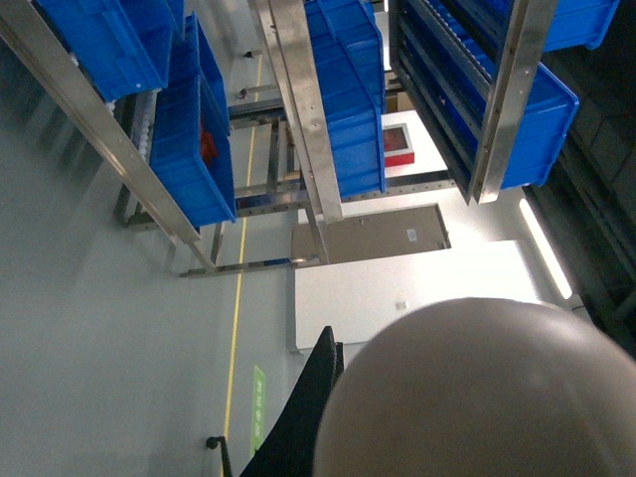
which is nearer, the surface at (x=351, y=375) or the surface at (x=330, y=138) the surface at (x=351, y=375)
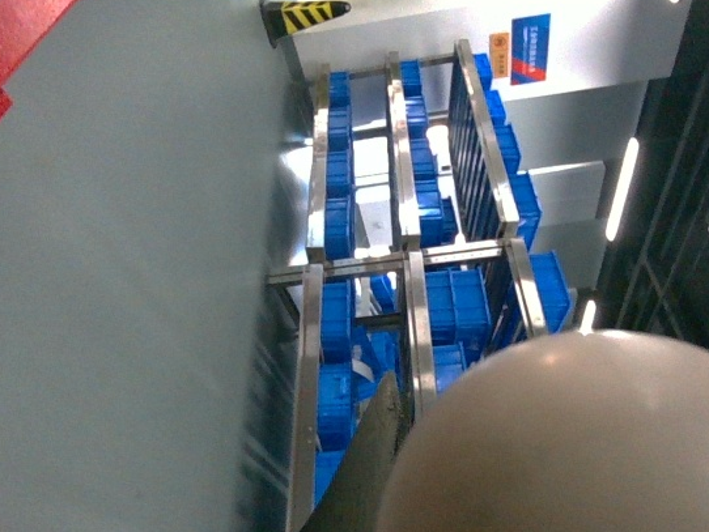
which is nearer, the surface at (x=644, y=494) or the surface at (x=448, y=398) the surface at (x=644, y=494)
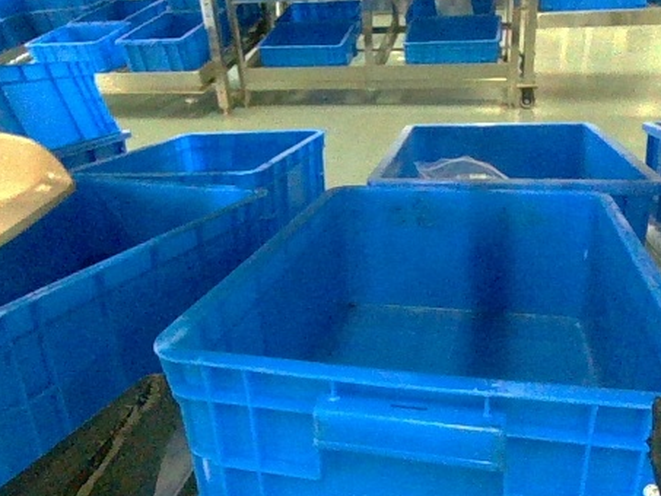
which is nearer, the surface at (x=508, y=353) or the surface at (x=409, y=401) the surface at (x=409, y=401)
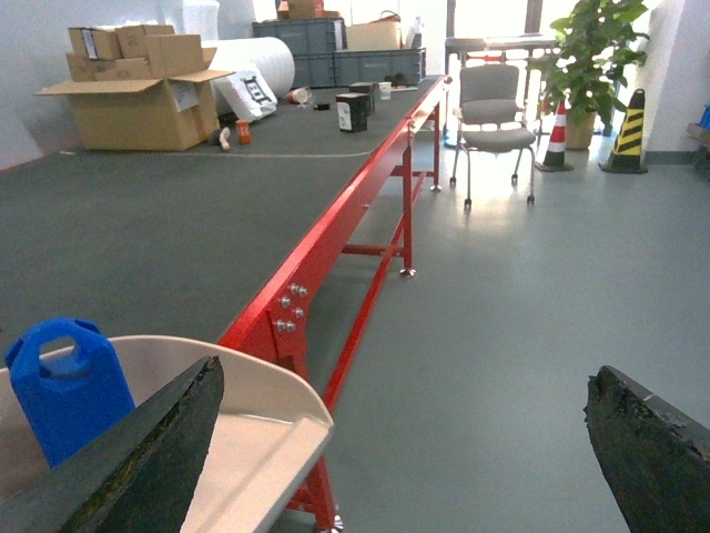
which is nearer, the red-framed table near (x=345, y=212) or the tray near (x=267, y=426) the tray
